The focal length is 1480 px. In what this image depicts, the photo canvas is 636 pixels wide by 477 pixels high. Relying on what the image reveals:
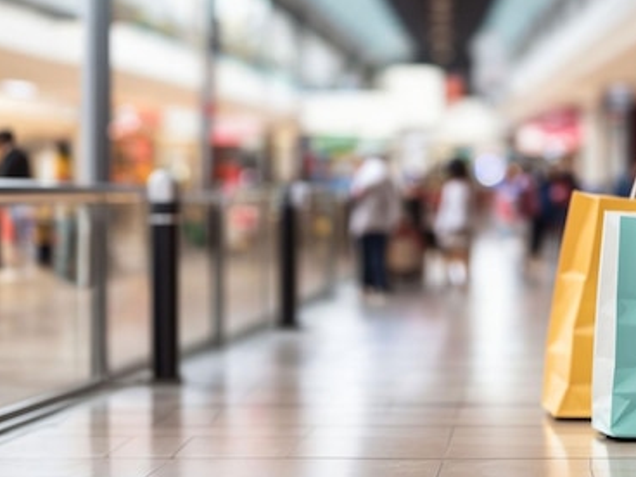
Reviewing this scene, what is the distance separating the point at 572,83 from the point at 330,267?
1476cm

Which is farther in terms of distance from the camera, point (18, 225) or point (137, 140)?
point (137, 140)

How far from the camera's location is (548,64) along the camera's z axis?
33.5 m

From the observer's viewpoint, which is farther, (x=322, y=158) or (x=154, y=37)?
(x=322, y=158)

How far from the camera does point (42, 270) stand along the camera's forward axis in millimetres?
9553

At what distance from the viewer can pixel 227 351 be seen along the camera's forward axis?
467 inches

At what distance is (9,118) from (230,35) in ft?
35.8

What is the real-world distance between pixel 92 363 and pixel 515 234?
96.3 ft

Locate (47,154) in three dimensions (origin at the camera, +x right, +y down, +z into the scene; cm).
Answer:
(-217, -68, 1206)

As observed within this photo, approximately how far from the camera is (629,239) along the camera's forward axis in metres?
6.93

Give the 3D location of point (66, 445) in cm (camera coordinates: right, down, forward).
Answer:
(-121, 99, 725)

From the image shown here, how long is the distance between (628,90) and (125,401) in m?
24.7

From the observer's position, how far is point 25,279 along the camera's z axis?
372 inches

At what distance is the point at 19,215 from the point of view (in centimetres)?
887

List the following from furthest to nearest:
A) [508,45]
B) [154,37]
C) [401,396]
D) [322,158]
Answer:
[508,45] → [322,158] → [154,37] → [401,396]

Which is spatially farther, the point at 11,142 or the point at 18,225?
the point at 11,142

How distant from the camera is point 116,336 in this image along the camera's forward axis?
1013cm

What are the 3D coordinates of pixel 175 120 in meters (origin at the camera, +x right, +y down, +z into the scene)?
(-1.82, -1.51, 19.02)

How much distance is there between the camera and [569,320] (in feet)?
24.8

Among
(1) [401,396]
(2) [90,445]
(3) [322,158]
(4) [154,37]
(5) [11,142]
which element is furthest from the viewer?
(3) [322,158]

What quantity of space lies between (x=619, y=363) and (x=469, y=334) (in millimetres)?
5828

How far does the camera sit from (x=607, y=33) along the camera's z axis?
22.7 m

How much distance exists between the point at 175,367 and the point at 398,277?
10.5 metres
